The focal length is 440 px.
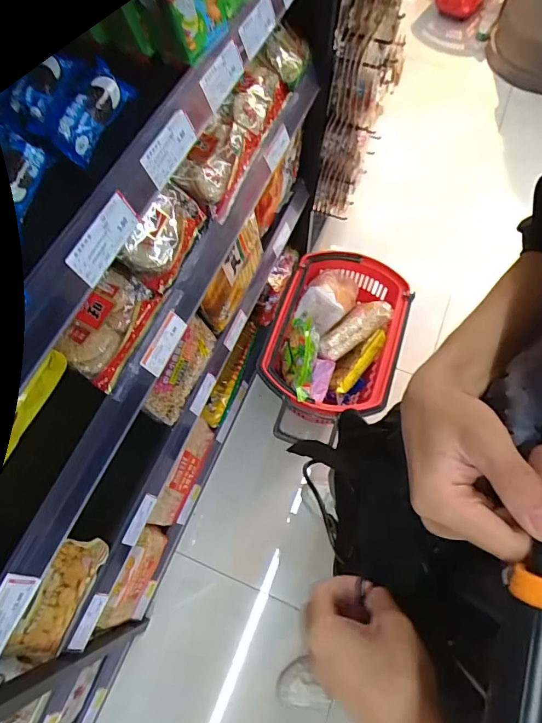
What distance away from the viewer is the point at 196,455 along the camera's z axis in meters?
1.120

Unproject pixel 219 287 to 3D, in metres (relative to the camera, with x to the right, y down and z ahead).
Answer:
(-0.105, -0.149, 0.888)

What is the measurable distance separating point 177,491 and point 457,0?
2514 millimetres

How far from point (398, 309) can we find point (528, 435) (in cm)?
94.3

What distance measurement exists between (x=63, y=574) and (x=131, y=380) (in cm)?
37.2

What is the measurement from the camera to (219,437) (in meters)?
1.263

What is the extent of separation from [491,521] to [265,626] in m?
1.173

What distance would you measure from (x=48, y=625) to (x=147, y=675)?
2.374 feet

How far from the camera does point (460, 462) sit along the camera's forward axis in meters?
0.243

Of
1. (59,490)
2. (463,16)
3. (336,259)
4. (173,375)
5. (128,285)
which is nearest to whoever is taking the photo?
(59,490)

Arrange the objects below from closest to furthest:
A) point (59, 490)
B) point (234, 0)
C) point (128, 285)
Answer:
point (234, 0)
point (59, 490)
point (128, 285)

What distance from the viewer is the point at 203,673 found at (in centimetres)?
128.3

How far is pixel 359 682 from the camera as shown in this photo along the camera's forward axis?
29.1cm

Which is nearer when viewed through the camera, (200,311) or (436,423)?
(436,423)

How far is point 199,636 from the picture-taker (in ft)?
4.209

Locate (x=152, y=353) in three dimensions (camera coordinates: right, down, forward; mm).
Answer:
(-172, -12, 638)

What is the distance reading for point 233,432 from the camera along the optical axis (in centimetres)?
136.9

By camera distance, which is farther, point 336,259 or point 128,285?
point 336,259

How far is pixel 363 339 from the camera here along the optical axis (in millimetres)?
1135

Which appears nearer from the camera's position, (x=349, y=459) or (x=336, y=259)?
(x=349, y=459)

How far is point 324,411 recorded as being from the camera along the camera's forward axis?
1.063 m

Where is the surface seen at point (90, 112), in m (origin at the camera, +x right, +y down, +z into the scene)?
(-0.179, -0.246, 0.433)

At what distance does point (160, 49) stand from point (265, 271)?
907 mm
